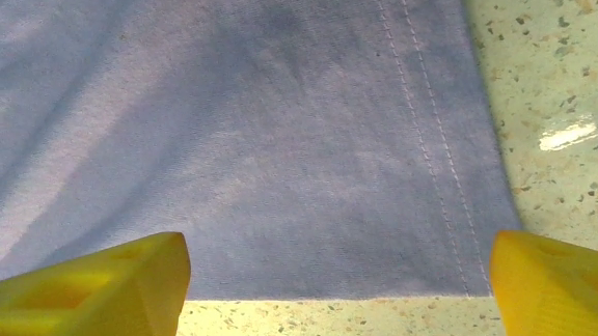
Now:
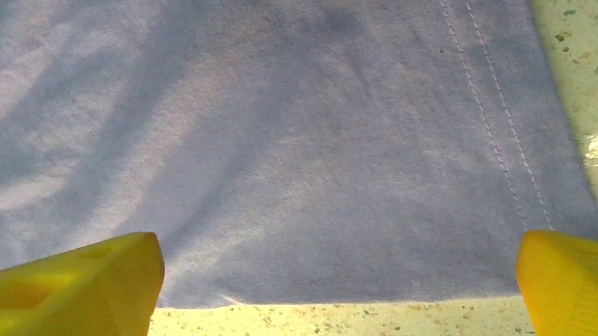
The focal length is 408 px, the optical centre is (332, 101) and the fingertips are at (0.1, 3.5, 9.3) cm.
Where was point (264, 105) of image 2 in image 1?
[197, 97]
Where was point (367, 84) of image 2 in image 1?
[302, 83]
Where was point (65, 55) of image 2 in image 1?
out of view
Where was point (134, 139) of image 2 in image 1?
[57, 130]
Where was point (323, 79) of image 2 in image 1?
[258, 74]
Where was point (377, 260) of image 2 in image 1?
[306, 259]
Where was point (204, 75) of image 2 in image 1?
[133, 65]
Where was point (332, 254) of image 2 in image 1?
[262, 251]
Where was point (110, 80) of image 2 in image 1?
[38, 72]
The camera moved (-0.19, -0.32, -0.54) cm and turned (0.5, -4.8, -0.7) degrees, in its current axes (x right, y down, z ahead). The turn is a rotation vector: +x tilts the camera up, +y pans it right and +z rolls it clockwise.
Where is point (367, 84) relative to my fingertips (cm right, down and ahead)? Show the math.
In image 1: (302, 83)
Lens distortion: too large to triangulate
Estimated depth: about 13.0 cm
Right of the camera = (x - centre x) * depth / focal length = (367 - 332) * 13.0 / 408 = 1.1 cm
Down from the camera = (y - centre y) * depth / focal length = (84 - 101) * 13.0 / 408 = -0.5 cm
Offset = (right, down, depth) - fingertips = (1.1, -0.5, 13.0) - (0.1, 3.5, 9.3) = (1.0, -4.0, 3.7) cm
Between the fingers? no
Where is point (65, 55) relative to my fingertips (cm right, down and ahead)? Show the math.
In image 1: out of view, so can't triangulate
Estimated depth: about 16.9 cm
Right of the camera = (x - centre x) * depth / focal length = (65 - 332) * 16.9 / 408 = -11.1 cm
Down from the camera = (y - centre y) * depth / focal length = (55 - 101) * 16.9 / 408 = -1.9 cm
Offset = (right, down, depth) - fingertips = (-11.1, -1.9, 16.9) - (0.1, 3.5, 9.3) = (-11.2, -5.4, 7.6) cm
Between the fingers? no
